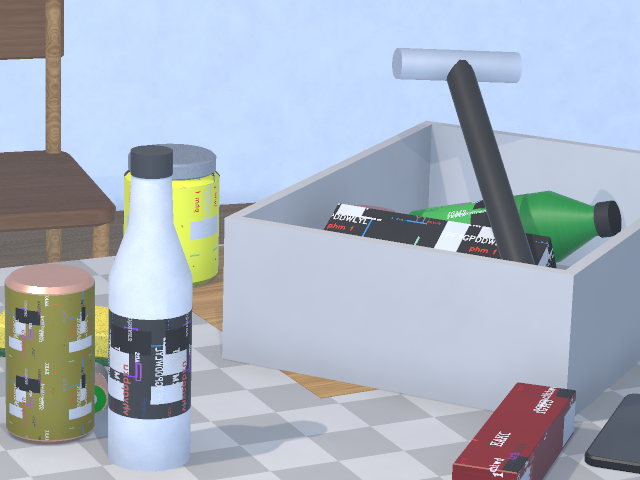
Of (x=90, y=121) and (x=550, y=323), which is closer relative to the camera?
(x=550, y=323)

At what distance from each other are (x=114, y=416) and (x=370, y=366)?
260mm

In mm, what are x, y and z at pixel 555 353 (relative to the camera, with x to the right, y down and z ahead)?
(180, 87, 1820)

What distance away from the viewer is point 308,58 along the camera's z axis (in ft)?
18.710

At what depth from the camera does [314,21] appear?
18.640ft

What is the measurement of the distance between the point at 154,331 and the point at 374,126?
4140 mm

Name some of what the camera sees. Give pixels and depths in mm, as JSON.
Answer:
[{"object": "bottle", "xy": [150, 326], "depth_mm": 1686}, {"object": "hammer", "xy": [476, 128], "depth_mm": 1995}]

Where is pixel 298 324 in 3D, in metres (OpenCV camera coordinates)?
(-0.017, 0.068, 1.916)

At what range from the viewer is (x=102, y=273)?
2175 mm

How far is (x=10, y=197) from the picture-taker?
4.026 m

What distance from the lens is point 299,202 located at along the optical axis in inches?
79.52

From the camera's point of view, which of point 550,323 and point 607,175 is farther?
point 607,175

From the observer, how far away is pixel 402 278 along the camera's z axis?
1.863 meters

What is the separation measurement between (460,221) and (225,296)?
224 millimetres

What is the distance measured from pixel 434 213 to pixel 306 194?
113 millimetres

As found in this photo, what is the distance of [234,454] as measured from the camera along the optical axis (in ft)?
5.753

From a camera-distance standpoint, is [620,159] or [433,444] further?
[620,159]

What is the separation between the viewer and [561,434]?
1.769 meters
